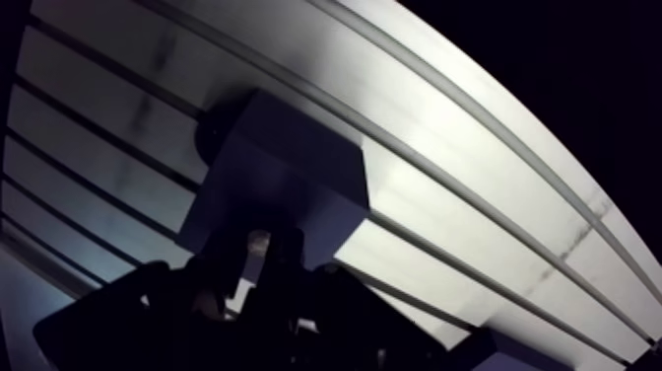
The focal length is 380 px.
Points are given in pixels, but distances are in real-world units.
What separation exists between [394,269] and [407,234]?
0.030m

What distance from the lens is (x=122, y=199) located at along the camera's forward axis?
0.259m

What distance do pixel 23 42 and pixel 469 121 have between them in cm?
32.7

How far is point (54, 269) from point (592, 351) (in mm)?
617

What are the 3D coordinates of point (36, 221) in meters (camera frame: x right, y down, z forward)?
(-0.269, 0.024, 0.274)

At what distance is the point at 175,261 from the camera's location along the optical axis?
288 mm

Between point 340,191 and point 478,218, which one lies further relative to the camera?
point 478,218

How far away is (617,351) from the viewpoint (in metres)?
0.360

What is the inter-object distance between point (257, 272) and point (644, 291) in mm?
422

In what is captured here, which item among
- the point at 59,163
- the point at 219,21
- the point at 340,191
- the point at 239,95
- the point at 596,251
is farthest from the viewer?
the point at 596,251

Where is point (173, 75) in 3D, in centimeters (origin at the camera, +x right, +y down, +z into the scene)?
(-9.6, -7.6, 21.5)

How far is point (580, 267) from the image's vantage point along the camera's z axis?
286mm

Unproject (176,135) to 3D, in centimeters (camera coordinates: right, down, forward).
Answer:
(-10.0, -4.0, 23.6)

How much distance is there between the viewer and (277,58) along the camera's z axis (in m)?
0.211

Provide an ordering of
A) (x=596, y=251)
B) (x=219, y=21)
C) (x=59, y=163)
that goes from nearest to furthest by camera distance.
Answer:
(x=219, y=21) → (x=59, y=163) → (x=596, y=251)

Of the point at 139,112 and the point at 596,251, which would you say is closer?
the point at 139,112

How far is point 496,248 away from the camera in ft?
0.902

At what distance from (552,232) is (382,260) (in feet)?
0.470

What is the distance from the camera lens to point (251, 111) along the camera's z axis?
0.605 feet

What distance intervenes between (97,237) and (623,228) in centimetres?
47.2

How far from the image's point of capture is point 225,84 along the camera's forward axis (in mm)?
219

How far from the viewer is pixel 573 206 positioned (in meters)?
0.258
